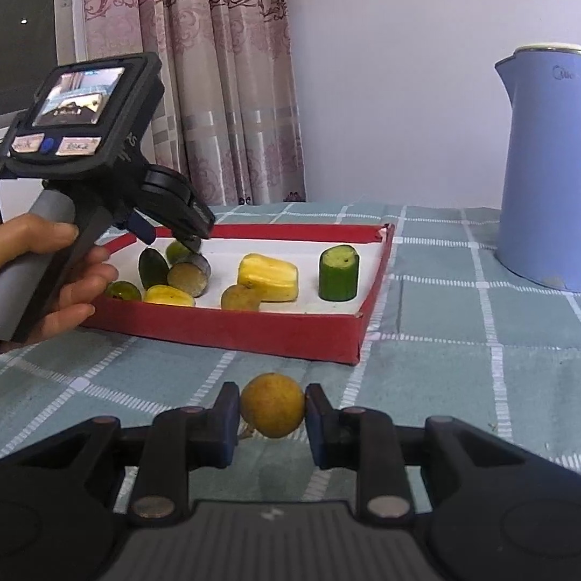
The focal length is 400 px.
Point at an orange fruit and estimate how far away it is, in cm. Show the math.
Position in the image: (272, 406)
Opposite edges: (272, 372), (272, 439)
Span in pixels = 439 - 372 = 67 px
Actual span ≈ 2.3 cm
Depth = focal length * actual span / span in pixels = 400 * 2.3 / 67 = 13.7 cm
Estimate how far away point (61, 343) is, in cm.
31.1
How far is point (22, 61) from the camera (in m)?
0.82
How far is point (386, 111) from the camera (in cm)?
111.6
